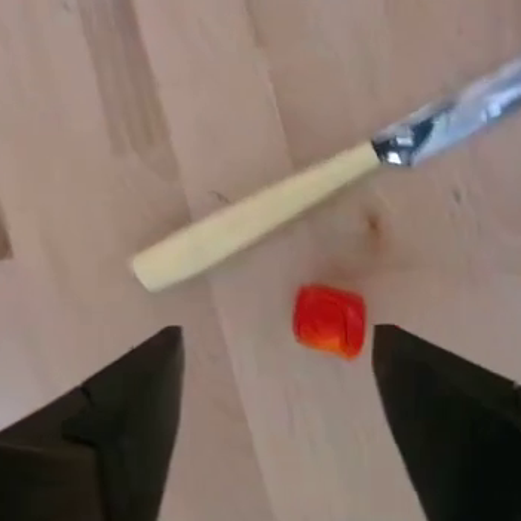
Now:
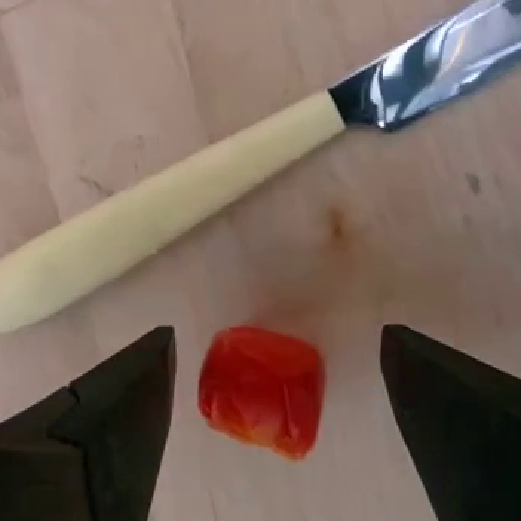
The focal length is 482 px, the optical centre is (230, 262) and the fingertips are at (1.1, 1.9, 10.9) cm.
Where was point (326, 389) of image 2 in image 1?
[366, 323]
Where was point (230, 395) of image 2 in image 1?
[313, 322]
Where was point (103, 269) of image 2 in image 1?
[224, 250]
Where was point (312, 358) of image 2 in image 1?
[361, 301]
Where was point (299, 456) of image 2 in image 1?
[352, 356]
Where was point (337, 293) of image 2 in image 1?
[375, 263]
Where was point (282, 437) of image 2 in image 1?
[344, 345]
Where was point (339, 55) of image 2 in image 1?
[376, 116]
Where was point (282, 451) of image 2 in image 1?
[343, 354]
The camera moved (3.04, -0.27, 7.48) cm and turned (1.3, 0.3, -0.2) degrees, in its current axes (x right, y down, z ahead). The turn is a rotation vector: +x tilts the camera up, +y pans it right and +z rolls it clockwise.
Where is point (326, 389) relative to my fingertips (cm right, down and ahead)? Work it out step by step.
Match in image 1: (366, 323)
Lens distortion: small
With the camera's turn undone = (366, 323) rotated by (-1.3, -0.3, 0.2) degrees = (363, 335)
Parallax in y = 335 - 389 = -54 px
Pixels from centre = 335 - 262 = 73 px
Depth = (focal length * move down - pixels from centre * move ahead) / parallax = (482 * (-0.27) - 73 * 7.48) / (-54) = (-130.14 - 546.04) / (-54) = -676.18 / (-54) = 12.5 cm
Right of the camera = (x - centre x) * depth / focal length = (326 - 230) * 12.5 / 482 = 2.5 cm
Down from the camera = (y - centre y) * depth / focal length = (389 - 262) * 12.5 / 482 = 3.3 cm
From the fingertips = (right, down, depth) - fingertips = (2.5, 3.3, 12.5) - (1.1, 1.9, 10.9) = (1.4, 1.4, 1.6) cm
Would closing now pinch that exact spot? no
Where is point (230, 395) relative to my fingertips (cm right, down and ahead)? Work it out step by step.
Match in image 1: (313, 322)
Lens distortion: small
With the camera's turn undone = (313, 322) rotated by (-1.3, -0.3, 0.2) degrees = (310, 333)
Parallax in x = 310 - 230 = 80 px
Pixels from centre = 310 - 230 = 80 px
Depth = (focal length * move right - pixels from centre * move ahead) / parallax = (482 * 3.04 - 80 * 7.48) / 80 = (1465.28 - 598.4) / 80 = 866.88 / 80 = 10.8 cm
Right of the camera = (x - centre x) * depth / focal length = (230 - 230) * 10.8 / 482 = 0.0 cm
Down from the camera = (y - centre y) * depth / focal length = (395 - 262) * 10.8 / 482 = 3.0 cm
From the fingertips = (right, down, depth) - fingertips = (0.0, 3.0, 10.8) - (1.1, 1.9, 10.9) = (-1.1, 1.1, -0.1) cm
Would closing now pinch that exact spot? maybe
